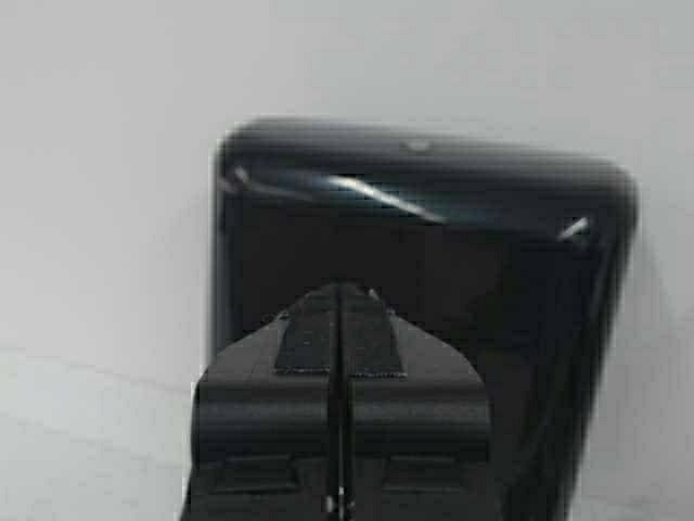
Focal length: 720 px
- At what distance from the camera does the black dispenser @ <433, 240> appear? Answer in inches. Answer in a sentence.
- The black dispenser @ <433, 240> lies at roughly 19.1 inches from the camera.
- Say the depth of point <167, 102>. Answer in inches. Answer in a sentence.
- The depth of point <167, 102> is 27.4 inches.
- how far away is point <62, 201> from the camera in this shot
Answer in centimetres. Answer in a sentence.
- The camera sees point <62, 201> at a depth of 77.1 centimetres.
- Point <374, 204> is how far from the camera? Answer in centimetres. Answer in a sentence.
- The z-distance from the camera to point <374, 204> is 49.7 centimetres.
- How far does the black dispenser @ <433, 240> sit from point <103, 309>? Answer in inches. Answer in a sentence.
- A straight line from point <103, 309> to the black dispenser @ <433, 240> would be 18.1 inches long.
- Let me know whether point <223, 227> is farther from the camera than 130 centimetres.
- No.
